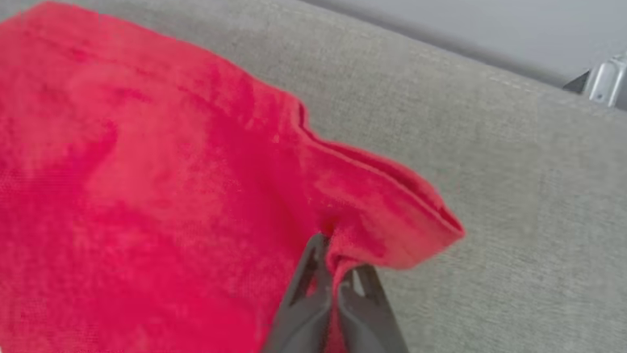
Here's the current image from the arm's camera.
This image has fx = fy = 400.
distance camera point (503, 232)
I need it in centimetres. About 19.2cm
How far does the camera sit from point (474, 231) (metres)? About 0.191m
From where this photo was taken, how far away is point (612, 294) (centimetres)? About 19.2cm
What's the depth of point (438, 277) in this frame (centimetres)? About 18.5cm
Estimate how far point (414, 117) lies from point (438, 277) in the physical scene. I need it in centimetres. About 7.9cm
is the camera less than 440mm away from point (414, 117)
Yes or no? Yes
